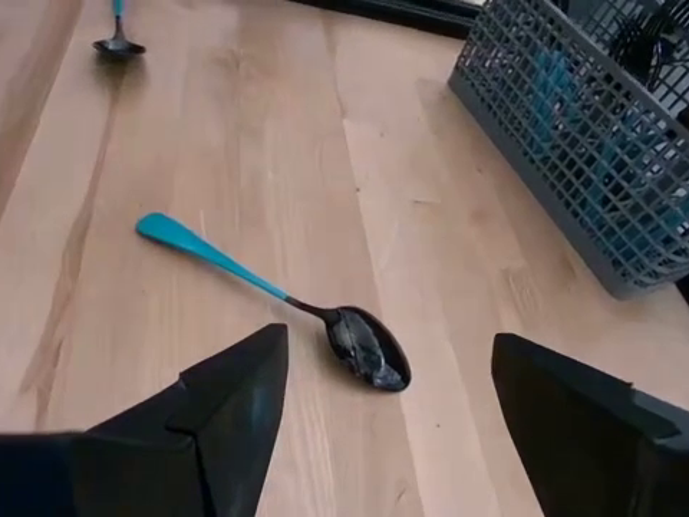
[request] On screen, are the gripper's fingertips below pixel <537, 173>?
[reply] Yes.
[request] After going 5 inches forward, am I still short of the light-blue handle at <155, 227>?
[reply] yes
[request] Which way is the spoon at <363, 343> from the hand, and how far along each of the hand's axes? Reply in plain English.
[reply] 0.1 inches to the left, 3.5 inches down and 5.8 inches forward in the hand's frame.
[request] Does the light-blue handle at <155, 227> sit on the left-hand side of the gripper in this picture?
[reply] yes
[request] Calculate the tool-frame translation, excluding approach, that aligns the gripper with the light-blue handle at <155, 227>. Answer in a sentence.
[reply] To center the light-blue handle at <155, 227> on the tool axis, the gripper moves 5.4 inches to the left and 1.1 inches down.
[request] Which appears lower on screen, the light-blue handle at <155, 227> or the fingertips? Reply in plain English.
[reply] The fingertips are lower in the photo.
